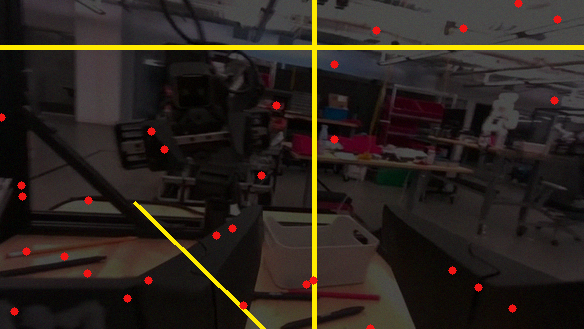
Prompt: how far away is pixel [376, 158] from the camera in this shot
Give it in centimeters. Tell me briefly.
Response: Measured from the camera, pixel [376, 158] is 256 cm away.

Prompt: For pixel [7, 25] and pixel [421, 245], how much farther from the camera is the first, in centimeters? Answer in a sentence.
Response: In this image, pixel [7, 25] is behind pixel [421, 245] by roughly 40 cm.

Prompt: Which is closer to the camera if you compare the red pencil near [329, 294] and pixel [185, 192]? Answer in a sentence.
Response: Of pixel [185, 192] and the red pencil near [329, 294], the one nearer the lens is the red pencil near [329, 294].

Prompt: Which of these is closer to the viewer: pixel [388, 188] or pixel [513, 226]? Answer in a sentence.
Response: From the camera's viewpoint, the closer of pixel [388, 188] and pixel [513, 226] is pixel [513, 226].

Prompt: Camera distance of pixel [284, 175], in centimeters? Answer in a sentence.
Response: The estimated depth of pixel [284, 175] from the camera is 416 cm.

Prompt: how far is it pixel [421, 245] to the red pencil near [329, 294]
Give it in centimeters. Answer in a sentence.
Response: The straight-line distance between pixel [421, 245] and the red pencil near [329, 294] is 46 cm.

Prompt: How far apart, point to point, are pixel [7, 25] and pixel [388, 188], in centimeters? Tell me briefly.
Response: The straight-line distance between pixel [7, 25] and pixel [388, 188] is 446 cm.

